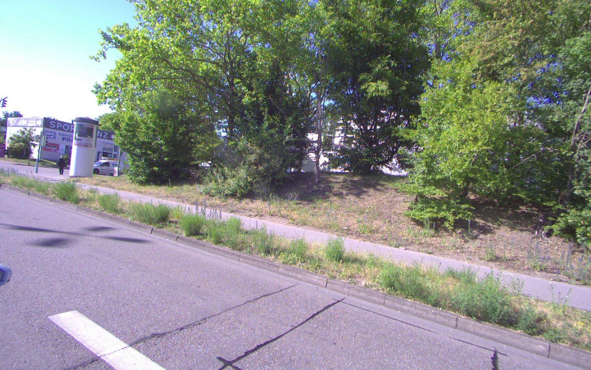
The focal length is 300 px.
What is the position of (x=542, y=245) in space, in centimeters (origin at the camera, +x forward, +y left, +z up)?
(842, -681, -139)

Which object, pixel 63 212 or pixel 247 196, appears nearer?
pixel 63 212

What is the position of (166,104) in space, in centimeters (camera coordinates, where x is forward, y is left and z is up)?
(1745, 748, 487)

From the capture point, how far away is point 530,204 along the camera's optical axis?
34.3ft

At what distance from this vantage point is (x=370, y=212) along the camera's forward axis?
11.4 m

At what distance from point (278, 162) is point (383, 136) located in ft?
16.4

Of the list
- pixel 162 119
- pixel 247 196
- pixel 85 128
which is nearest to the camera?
pixel 247 196

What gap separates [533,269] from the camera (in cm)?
729

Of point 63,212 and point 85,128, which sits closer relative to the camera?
point 63,212

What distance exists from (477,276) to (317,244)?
3.35 m

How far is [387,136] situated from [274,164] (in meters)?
5.33

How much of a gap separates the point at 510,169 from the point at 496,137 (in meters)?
1.67

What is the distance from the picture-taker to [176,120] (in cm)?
1800

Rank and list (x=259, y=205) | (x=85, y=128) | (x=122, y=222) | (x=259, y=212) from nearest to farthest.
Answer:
(x=122, y=222), (x=259, y=212), (x=259, y=205), (x=85, y=128)

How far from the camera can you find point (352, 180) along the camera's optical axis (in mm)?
14700

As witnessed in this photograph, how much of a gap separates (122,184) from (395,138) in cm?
1528

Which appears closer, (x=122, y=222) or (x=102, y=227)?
(x=102, y=227)

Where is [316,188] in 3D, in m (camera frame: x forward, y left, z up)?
(13.97, -0.91, 0.19)

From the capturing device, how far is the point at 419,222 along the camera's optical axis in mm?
10257

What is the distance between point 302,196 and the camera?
44.1ft

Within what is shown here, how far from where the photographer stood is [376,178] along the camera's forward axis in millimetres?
14574

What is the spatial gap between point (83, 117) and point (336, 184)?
60.9 feet

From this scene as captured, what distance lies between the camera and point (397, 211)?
11.0 metres
